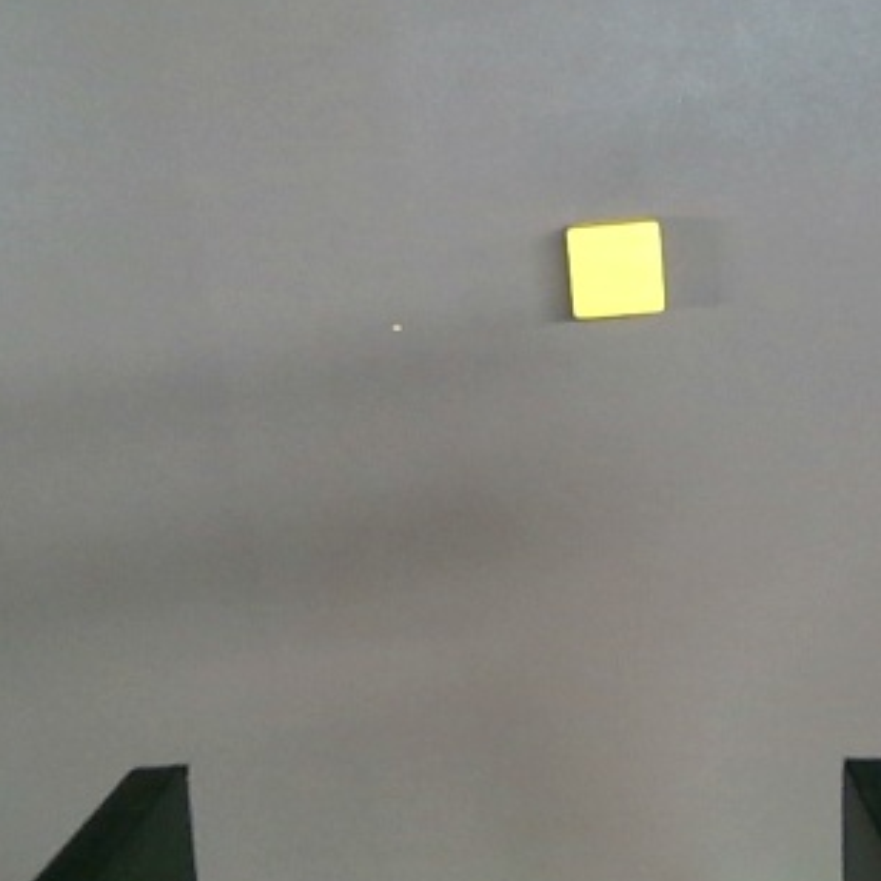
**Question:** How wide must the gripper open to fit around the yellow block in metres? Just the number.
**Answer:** 0.049

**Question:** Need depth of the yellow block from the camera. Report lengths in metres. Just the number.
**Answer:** 0.595

